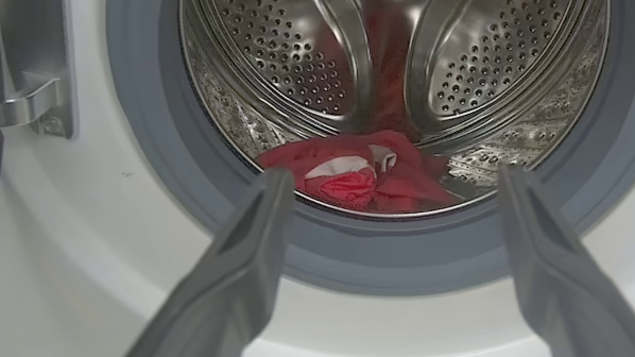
1. The spot at pixel x=349, y=324 nearer to the lens than the steel drum located at x=392, y=53?
[A] Yes
[B] No
[A]
2. What is the depth value of the spot at pixel x=326, y=250?
[A] 22.1 centimeters
[B] 40.0 centimeters
[B]
3. I want the depth gap: how far behind the spot at pixel x=24, y=79 is the spot at pixel x=435, y=139?
[A] 83.9 centimeters
[B] 19.7 centimeters
[C] 40.6 centimeters
[C]
4. is the spot at pixel x=467, y=132 further away than 100 centimeters from cam
[A] Yes
[B] No
[B]
5. Range to the spot at pixel x=400, y=65?
[A] 38.3 centimeters
[B] 69.1 centimeters
[C] 11.8 centimeters
[D] 21.2 centimeters
[B]
6. Can you tell how far the spot at pixel x=518, y=34 is from the camera?
[A] 181.5 centimeters
[B] 65.2 centimeters
[C] 108.8 centimeters
[B]
